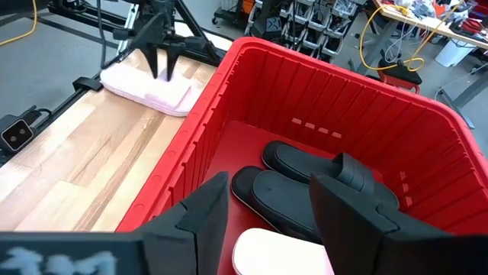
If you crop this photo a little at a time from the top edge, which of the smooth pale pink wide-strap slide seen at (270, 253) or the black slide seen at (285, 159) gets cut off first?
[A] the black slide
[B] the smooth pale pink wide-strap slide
A
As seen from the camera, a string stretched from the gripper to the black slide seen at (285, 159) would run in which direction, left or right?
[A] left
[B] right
B
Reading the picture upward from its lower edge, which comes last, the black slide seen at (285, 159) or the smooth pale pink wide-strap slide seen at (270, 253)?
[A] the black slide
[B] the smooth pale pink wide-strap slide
A
